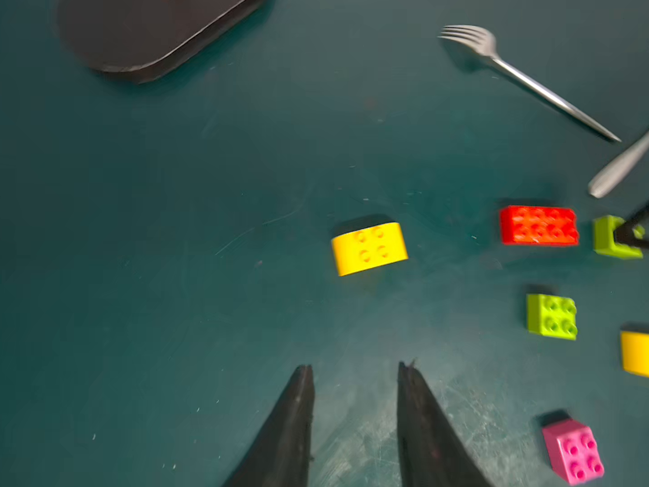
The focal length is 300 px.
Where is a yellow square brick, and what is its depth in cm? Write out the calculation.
Location: (370, 248)
Edge pixels: (335, 257), (402, 239)
Span in pixels = √((402 − 335)² + (257 − 239)²) = 69 px
Physical span ≈ 6.1 cm
Depth = focal length × physical span ÷ span in pixels = 300 × 6.1 ÷ 69 = 26.5 cm
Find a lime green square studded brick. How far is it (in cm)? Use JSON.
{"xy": [551, 311], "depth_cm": 26.6}
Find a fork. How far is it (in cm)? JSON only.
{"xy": [467, 35], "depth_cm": 32.8}
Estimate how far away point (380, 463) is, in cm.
24.2
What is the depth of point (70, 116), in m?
0.273
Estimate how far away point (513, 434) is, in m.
0.259
